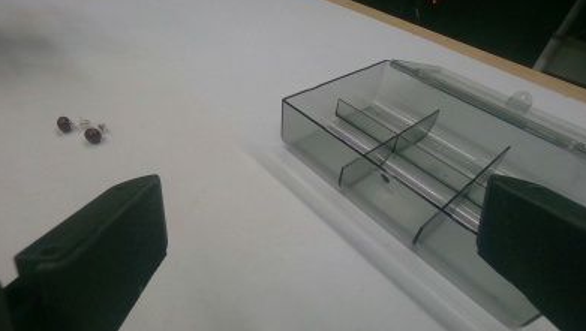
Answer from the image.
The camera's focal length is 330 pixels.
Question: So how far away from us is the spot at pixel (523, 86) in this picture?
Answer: 36.7 centimeters.

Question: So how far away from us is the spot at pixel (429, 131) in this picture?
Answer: 28.1 centimeters.

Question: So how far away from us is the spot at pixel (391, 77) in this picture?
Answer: 29.0 centimeters.

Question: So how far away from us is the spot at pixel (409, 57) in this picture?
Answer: 40.1 centimeters.

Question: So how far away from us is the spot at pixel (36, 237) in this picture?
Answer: 17.5 centimeters.

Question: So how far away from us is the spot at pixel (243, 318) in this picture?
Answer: 15.7 centimeters.

